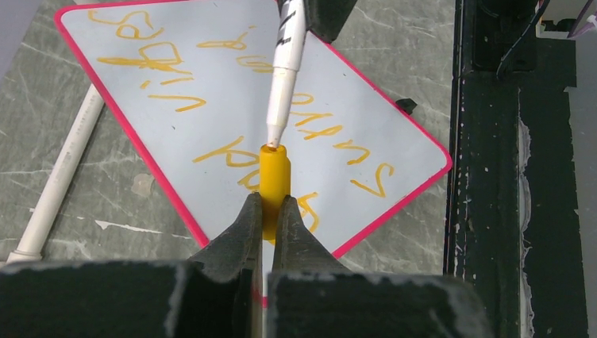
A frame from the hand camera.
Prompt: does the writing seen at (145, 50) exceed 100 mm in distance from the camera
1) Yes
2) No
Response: 1

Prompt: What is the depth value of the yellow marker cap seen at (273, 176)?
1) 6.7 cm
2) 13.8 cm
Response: 2

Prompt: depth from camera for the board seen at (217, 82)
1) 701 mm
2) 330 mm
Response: 2

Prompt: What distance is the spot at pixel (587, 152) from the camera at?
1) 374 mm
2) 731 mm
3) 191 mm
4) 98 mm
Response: 1

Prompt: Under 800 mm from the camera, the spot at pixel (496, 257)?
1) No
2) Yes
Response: 2

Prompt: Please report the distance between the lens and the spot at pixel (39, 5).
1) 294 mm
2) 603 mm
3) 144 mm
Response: 2

